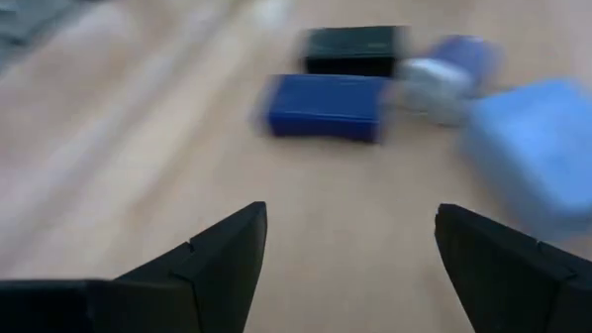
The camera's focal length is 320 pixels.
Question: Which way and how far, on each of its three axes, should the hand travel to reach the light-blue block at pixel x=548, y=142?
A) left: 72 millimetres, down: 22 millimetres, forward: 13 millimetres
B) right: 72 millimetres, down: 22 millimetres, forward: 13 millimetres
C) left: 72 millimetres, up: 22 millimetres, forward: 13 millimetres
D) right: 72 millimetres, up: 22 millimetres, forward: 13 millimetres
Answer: D

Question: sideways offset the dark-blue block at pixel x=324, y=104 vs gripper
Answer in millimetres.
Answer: Left: 8 millimetres

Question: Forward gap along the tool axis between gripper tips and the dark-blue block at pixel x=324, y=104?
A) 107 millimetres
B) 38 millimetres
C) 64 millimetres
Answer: C

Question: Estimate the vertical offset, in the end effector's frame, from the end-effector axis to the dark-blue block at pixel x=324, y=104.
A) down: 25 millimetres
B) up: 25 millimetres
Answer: B

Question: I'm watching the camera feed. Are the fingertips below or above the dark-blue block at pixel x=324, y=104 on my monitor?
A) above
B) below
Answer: B

